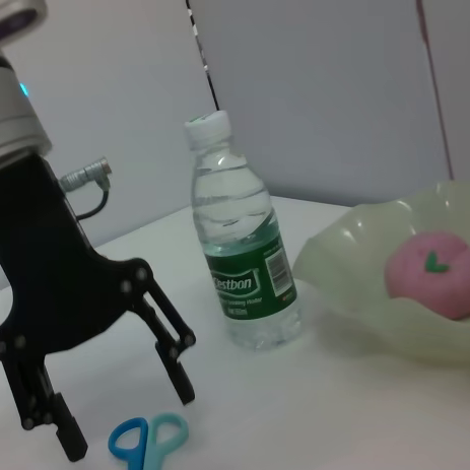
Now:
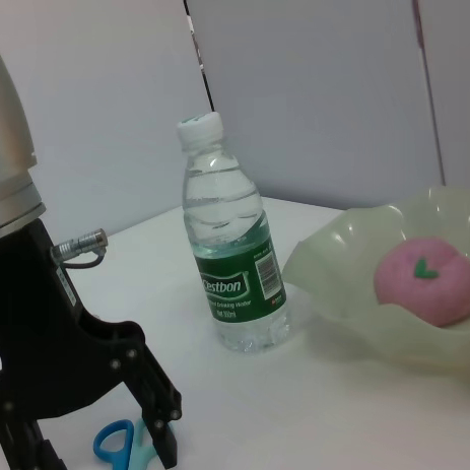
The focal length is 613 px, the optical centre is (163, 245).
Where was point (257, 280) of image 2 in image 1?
[267, 277]
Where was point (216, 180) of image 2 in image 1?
[225, 178]
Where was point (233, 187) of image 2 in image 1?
[242, 185]
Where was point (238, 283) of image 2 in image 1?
[248, 280]
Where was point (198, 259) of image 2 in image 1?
[208, 257]
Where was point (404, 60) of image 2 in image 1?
[410, 55]
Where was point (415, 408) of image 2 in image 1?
[429, 401]
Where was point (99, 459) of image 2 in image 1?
[115, 457]
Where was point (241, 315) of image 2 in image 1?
[252, 312]
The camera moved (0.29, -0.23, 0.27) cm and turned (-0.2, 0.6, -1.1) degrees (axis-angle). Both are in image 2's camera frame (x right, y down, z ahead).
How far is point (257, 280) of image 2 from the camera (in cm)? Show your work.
Same point in image 1: (267, 277)
Lens distortion: small
Corrected for the turn = (267, 277) rotated by (0.2, -0.6, 1.1) degrees = (260, 277)
Parallax in x = 260 - 257 = 3 px, too small to triangulate
Depth by eye ≈ 44.1 cm
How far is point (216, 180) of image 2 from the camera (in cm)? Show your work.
Same point in image 1: (225, 178)
Lens distortion: small
Corrected for the turn = (225, 178) rotated by (0.2, -0.6, 1.1) degrees = (220, 177)
Parallax in x = 220 - 216 = 4 px, too small to triangulate
Depth by eye ≈ 42.8 cm
